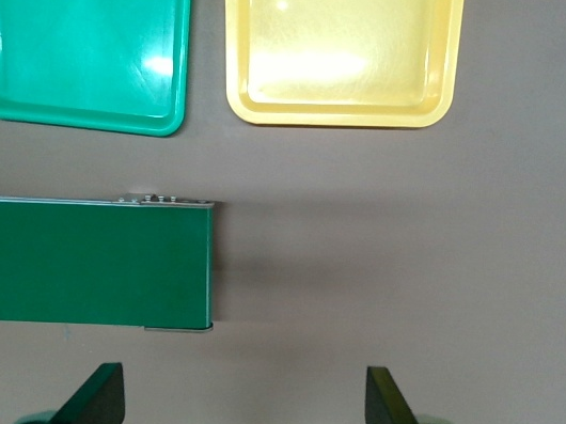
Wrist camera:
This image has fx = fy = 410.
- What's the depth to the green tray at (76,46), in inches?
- roughly 19.5 in
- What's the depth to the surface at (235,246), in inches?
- roughly 21.6 in
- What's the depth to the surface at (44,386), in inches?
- roughly 23.1 in
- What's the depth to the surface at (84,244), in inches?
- roughly 18.6 in
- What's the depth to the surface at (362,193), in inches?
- roughly 21.1 in
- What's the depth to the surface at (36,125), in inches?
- roughly 20.2 in
